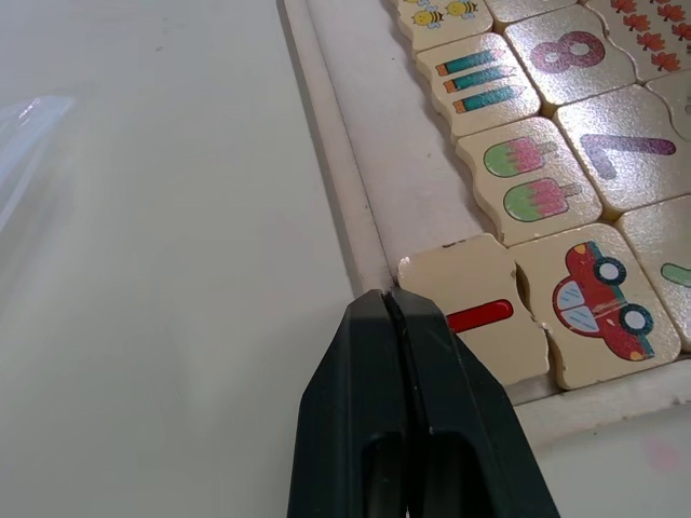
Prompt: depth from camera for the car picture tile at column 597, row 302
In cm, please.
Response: 9.8

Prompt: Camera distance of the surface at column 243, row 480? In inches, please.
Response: 3.9

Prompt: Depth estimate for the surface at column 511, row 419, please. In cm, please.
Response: 6.1

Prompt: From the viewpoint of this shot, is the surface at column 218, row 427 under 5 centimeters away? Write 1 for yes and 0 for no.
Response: 0

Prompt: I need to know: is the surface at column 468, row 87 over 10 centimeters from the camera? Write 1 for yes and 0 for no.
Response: 1

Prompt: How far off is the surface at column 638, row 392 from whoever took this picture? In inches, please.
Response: 3.6

